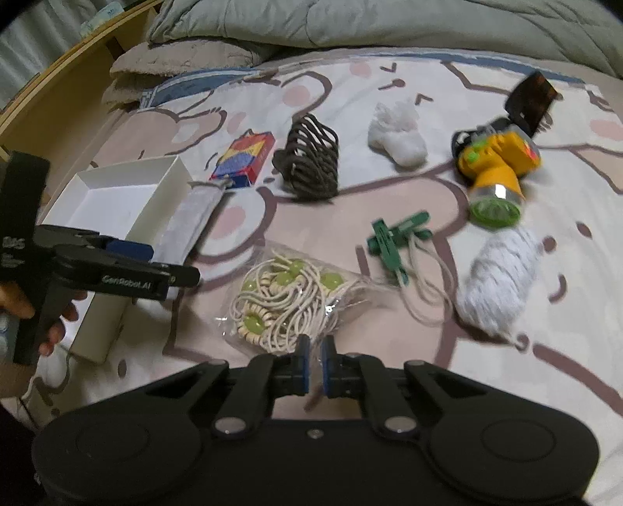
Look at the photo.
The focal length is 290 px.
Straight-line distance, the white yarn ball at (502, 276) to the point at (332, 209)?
15.9 cm
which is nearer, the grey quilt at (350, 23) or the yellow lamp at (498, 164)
the yellow lamp
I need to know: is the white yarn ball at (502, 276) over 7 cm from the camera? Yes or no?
yes
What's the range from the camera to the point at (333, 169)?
26.5 cm
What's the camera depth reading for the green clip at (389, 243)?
20.3 cm
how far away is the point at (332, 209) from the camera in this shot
26.0 cm
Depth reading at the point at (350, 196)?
26.2 cm
